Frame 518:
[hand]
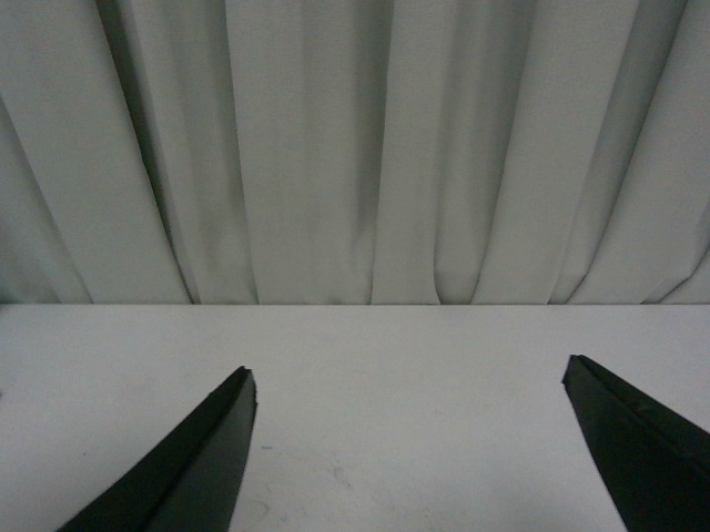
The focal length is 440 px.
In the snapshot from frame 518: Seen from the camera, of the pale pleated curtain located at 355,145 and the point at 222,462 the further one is the pale pleated curtain located at 355,145.
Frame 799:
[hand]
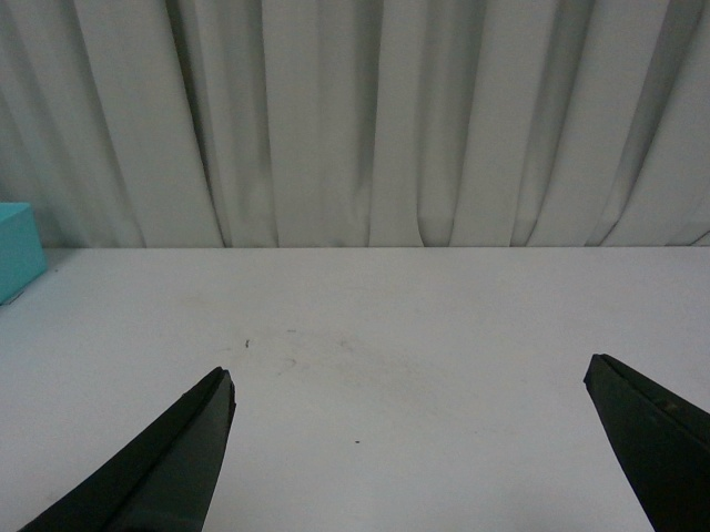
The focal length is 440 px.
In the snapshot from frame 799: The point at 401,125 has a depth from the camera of fifty-six centimetres.
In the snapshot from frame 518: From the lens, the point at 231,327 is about fifty-four centimetres away.
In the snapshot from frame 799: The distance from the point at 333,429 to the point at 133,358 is twenty-five centimetres.
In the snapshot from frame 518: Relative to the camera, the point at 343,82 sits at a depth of forty centimetres.
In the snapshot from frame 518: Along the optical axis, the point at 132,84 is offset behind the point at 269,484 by seven centimetres.
